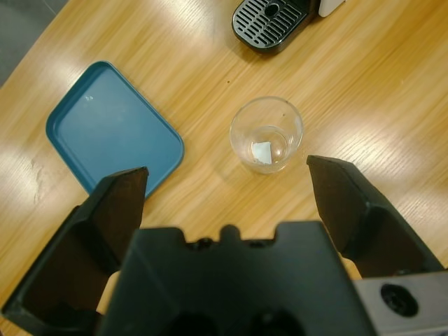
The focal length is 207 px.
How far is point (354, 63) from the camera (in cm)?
27.0
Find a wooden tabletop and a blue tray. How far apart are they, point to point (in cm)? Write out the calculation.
Wooden tabletop: pixel (378, 91), depth ≈ 26.2 cm
Blue tray: pixel (112, 133), depth ≈ 34.2 cm
Offset in the image plane ≈ 38.2 cm
Depth offset = 34.2 - 26.2 = 8.0 cm
Straight-line distance = sqrt(offset in the image plane^2 + depth offset^2) = sqrt(38.2^2 + 8.0^2) = 39.0 cm
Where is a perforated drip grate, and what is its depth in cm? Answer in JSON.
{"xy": [270, 21], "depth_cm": 27.3}
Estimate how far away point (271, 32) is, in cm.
27.2
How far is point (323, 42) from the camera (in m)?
0.281
